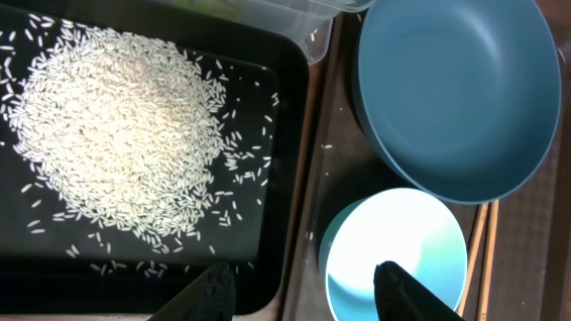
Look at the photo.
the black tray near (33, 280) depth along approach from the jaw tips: 8.2 cm.
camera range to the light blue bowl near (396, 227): 28.5 cm.
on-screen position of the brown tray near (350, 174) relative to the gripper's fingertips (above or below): Above.
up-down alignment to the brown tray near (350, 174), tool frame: 5.9 cm down.
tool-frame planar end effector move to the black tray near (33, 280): 17.2 cm to the left, 8.7 cm down.
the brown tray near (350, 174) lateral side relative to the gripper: Right.
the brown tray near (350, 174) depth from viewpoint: 27.9 cm.
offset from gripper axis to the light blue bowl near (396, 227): 8.3 cm to the right, 10.3 cm down.
